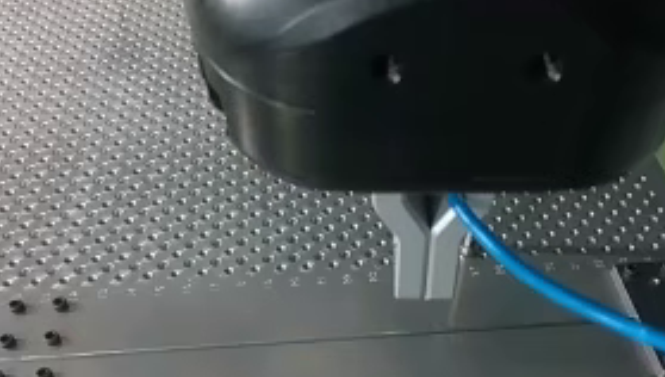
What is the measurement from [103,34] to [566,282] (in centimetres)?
54.4

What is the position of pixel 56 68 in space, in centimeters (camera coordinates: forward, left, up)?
(75.2, 27.4, 11.8)

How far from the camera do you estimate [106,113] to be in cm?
70.0

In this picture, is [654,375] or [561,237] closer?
[654,375]

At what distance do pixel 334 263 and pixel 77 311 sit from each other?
19.0cm

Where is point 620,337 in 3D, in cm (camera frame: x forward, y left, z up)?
(50.5, -20.7, -10.7)

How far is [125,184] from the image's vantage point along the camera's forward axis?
0.626 meters

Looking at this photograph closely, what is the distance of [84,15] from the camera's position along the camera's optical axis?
2.721 ft

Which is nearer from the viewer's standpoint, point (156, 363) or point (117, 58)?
point (156, 363)

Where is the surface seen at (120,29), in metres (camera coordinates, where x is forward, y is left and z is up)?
(0.808, 0.226, 0.168)

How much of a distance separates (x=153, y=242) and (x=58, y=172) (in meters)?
0.124

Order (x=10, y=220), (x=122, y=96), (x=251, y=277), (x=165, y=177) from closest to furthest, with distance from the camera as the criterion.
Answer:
(x=251, y=277) → (x=10, y=220) → (x=165, y=177) → (x=122, y=96)

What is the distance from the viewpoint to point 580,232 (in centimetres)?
58.4

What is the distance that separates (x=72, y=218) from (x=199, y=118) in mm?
158

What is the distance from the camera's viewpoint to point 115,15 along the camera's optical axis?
2.725 ft

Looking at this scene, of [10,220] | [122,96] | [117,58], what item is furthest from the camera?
[117,58]

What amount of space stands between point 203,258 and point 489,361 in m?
0.230

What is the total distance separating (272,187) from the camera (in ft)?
2.046

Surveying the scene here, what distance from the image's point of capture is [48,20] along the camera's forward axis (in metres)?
0.819

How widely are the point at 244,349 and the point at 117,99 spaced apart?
0.324 metres

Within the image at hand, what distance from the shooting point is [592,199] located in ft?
2.011

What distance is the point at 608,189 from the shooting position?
0.622 metres
